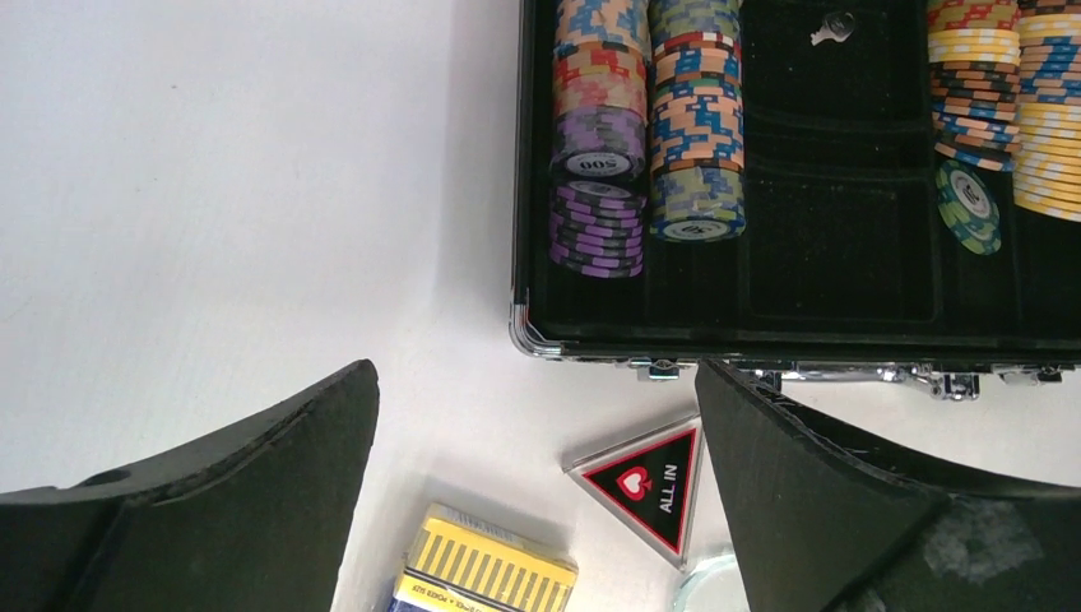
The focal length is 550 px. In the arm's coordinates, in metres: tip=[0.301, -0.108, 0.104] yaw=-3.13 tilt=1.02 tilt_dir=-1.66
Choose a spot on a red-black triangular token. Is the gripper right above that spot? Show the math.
Red-black triangular token: pixel (648, 482)
Going straight down, the gripper lands at: (502, 376)
Offset right in the image: about 0.064 m
Offset up in the image: about -0.048 m
Image right, in the arm's axes = (cos(yaw), sin(yaw)) = (cos(-3.13), sin(-3.13)) = (-1.000, -0.012)
Image up, in the arm's axes = (-sin(yaw), cos(yaw)) = (0.012, -1.000)
Move = offset right * image right + offset up * image up = 0.064 * (-1.000, -0.012) + (-0.048) * (0.012, -1.000) = (-0.065, 0.047) m
Target = tip + move = (0.301, -0.108) + (-0.065, 0.047) = (0.236, -0.061) m
Length of the move = sqrt((-0.065)^2 + 0.047^2) = 0.080 m
Lined up (within 0.02 m)? 0.080 >= 0.02, so no
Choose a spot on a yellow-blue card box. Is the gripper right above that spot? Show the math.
Yellow-blue card box: pixel (491, 580)
Going straight down, the gripper lands at: (502, 376)
Offset right in the image: about -0.006 m
Offset up in the image: about -0.081 m
Image right, in the arm's axes = (cos(yaw), sin(yaw)) = (cos(-3.13), sin(-3.13)) = (-1.000, -0.012)
Image up, in the arm's axes = (-sin(yaw), cos(yaw)) = (0.012, -1.000)
Move = offset right * image right + offset up * image up = -0.006 * (-1.000, -0.012) + (-0.081) * (0.012, -1.000) = (0.005, 0.081) m
Target = tip + move = (0.301, -0.108) + (0.005, 0.081) = (0.306, -0.027) m
Length of the move = sqrt(0.005^2 + 0.081^2) = 0.081 m
Lined up (within 0.02 m)? 0.081 >= 0.02, so no
